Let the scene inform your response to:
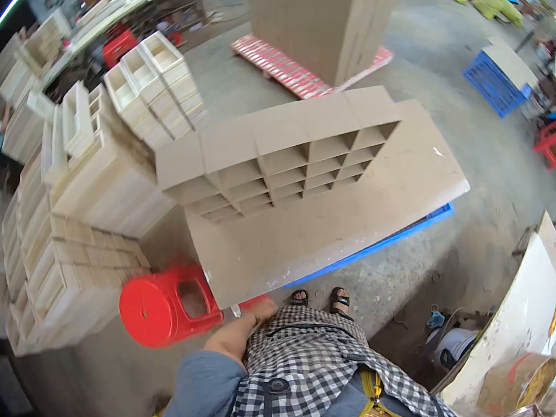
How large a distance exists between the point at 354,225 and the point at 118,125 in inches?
45.86

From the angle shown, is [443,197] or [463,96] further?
[463,96]

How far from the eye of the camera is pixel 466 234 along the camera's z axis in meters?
1.215

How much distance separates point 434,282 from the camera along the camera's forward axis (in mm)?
1173

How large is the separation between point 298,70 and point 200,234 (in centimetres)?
120.2

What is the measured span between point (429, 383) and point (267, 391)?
4.174 ft

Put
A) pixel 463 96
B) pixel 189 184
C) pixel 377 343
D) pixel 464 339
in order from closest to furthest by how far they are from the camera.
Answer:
pixel 189 184
pixel 464 339
pixel 377 343
pixel 463 96

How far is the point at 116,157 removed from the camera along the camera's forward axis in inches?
30.90

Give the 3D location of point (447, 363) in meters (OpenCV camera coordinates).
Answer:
(0.811, 0.793, 0.761)

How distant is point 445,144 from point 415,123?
0.594 feet

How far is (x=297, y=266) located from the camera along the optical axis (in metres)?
0.835

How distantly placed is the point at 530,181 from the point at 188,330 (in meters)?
2.681

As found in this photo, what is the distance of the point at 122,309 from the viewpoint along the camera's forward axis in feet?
2.611

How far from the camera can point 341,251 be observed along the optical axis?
831 millimetres

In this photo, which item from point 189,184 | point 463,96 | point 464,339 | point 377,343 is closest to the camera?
point 189,184

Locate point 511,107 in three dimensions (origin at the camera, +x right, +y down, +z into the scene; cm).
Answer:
(215.5, -99.4, 123.9)

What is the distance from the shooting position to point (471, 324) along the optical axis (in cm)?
97.2

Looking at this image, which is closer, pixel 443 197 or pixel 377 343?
pixel 443 197

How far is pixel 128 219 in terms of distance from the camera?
1.152 meters

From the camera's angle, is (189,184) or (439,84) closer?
(189,184)

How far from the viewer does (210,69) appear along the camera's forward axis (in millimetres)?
1816

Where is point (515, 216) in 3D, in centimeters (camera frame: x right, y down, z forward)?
(183.6, 6.2, 114.2)

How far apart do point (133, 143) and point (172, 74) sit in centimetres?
42.7
